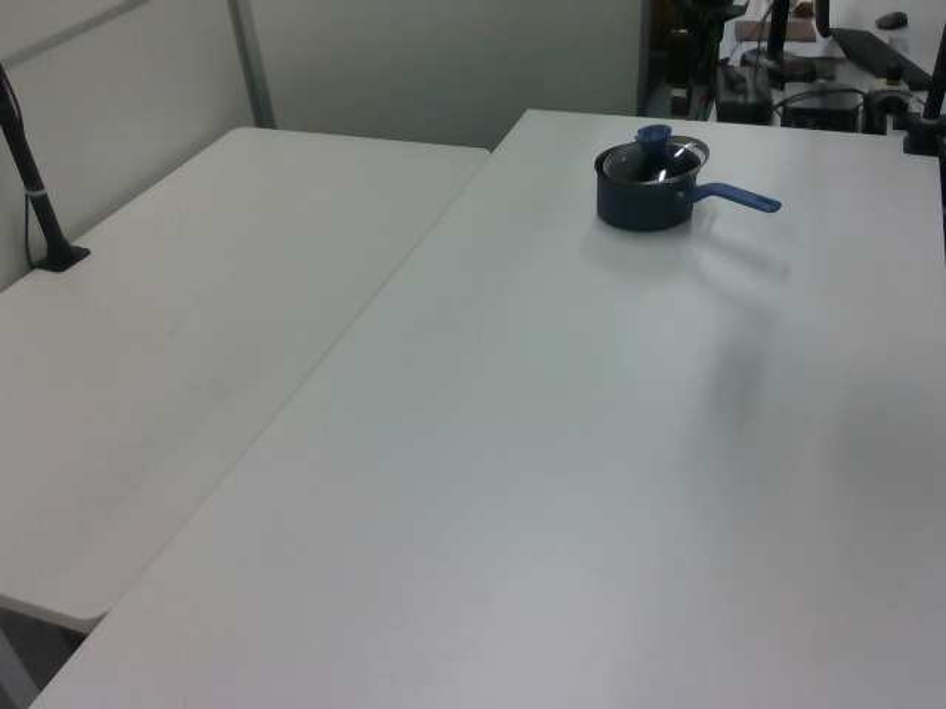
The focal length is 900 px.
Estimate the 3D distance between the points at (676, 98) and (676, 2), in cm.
10.3
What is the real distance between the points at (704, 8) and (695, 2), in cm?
1.2
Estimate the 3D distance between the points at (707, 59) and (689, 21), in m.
0.110
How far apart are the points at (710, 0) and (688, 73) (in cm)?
7.7
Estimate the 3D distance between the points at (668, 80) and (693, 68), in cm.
3.4
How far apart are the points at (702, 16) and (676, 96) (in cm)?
8.9
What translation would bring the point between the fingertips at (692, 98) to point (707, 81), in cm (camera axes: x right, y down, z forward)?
2.4, -2.7, 2.5
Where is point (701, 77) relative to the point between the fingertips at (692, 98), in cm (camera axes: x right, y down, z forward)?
1.7, -3.3, 2.5
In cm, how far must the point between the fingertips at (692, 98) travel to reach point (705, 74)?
4.5
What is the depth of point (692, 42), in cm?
97.5
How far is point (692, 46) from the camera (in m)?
0.977
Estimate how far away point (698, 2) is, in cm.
97.8
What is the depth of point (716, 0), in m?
0.975
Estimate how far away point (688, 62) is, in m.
0.988
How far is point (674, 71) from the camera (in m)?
1.010
